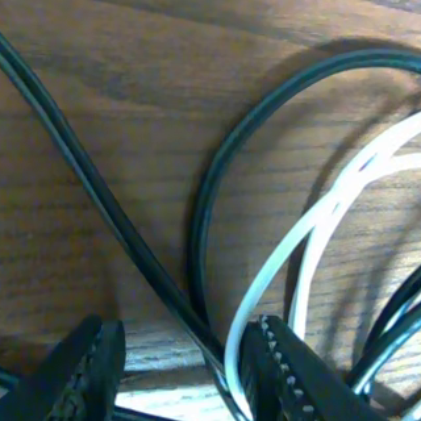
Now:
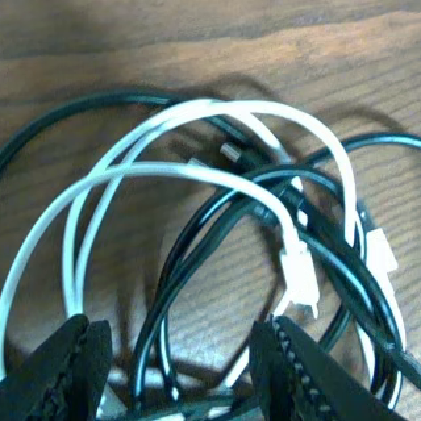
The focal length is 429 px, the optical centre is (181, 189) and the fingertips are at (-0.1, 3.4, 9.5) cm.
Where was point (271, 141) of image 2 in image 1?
out of view
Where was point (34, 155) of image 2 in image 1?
[293, 109]
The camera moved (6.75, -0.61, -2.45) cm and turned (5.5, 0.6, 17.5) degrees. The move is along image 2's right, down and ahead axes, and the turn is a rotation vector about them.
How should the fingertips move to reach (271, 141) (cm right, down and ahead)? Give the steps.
Match in image 1: out of view, so can't triangulate
Depth by eye ≈ 14.7 cm
Right of the camera = (x - centre x) · depth / focal length = (271 - 181) · 14.7 / 429 = 3.1 cm
Down from the camera = (y - centre y) · depth / focal length = (141 - 189) · 14.7 / 429 = -1.6 cm
From the fingertips = (right, down, depth) - fingertips = (3.1, -1.6, 14.7) - (-0.1, 3.4, 9.5) = (3.2, -5.0, 5.2) cm
Is that point where the fingertips would close? no
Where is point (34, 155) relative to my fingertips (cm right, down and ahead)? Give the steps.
Match in image 1: (293, 109)
Lens distortion: small
Without the rotation = (293, 109) rotated by (-5.5, -0.6, -17.5) degrees = (264, 122)
Shift in x = 264 - 34 = 230 px
Pixels from centre = 264 - 181 = 83 px
Depth = (focal length · move right - pixels from centre · move ahead) / shift = (429 · 6.75 - 83 · (-2.45)) / 230 = (2895.75 - (-203.35)) / 230 = 3099.1 / 230 = 13.5 cm
Right of the camera = (x - centre x) · depth / focal length = (34 - 181) · 13.5 / 429 = -4.6 cm
Down from the camera = (y - centre y) · depth / focal length = (155 - 189) · 13.5 / 429 = -1.1 cm
From the fingertips = (right, down, depth) - fingertips = (-4.6, -1.1, 13.5) - (-0.1, 3.4, 9.5) = (-4.5, -4.5, 4.0) cm
Is that point where the fingertips would close? no
